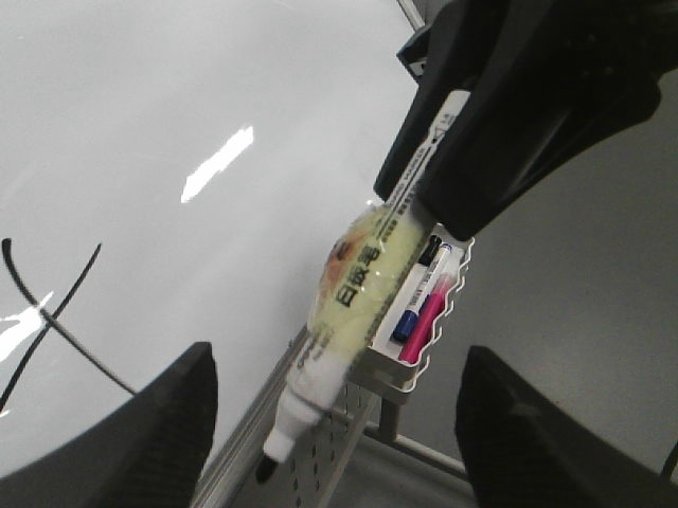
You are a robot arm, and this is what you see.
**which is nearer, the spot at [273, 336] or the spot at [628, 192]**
the spot at [273, 336]

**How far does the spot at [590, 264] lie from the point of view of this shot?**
153.3 cm

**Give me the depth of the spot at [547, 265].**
152.8 cm

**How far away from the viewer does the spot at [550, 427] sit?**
8.1 cm

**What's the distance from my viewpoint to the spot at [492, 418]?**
9.4 cm

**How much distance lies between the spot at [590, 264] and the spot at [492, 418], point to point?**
160.4 cm

